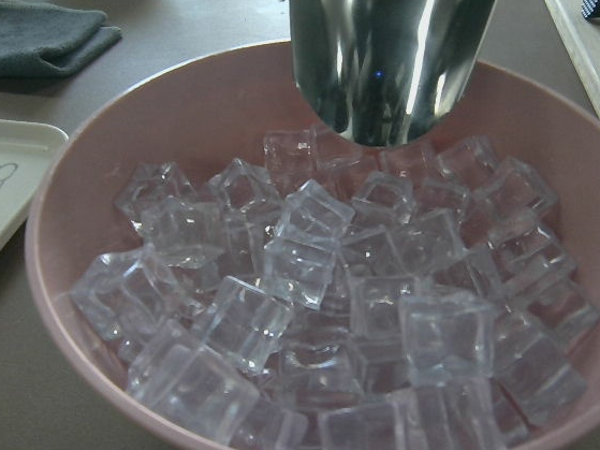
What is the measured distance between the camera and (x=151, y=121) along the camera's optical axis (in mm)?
218

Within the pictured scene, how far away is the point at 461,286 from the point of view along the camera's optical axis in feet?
0.611

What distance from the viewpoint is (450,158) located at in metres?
0.223

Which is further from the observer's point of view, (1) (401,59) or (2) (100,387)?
(1) (401,59)

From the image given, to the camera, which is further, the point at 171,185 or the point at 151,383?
the point at 171,185

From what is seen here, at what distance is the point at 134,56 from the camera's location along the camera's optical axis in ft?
1.437

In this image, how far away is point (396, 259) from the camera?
196mm

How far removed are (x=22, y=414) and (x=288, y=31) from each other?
1.259 feet

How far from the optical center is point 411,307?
6.04 inches

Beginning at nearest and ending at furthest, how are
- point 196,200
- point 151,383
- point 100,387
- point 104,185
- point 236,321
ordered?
point 100,387, point 151,383, point 236,321, point 104,185, point 196,200

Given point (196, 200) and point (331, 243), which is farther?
point (196, 200)

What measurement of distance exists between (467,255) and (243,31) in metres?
0.359

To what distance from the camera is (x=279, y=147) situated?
0.253 m

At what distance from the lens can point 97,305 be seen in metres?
0.158

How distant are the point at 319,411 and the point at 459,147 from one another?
0.434 feet

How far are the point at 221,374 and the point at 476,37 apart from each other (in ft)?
0.483

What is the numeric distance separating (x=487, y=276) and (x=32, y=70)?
1.226 ft

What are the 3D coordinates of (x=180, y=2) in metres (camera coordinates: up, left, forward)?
(0.228, 0.122, 0.523)

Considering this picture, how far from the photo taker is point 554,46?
1.472 ft

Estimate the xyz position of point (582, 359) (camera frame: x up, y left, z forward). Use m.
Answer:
(-0.043, -0.091, 0.156)

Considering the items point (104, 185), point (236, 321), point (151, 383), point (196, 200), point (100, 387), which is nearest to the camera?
point (100, 387)

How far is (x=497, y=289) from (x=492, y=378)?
4.4 cm

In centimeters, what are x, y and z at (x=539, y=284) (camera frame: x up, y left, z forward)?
(-2.2, -8.8, 18.1)
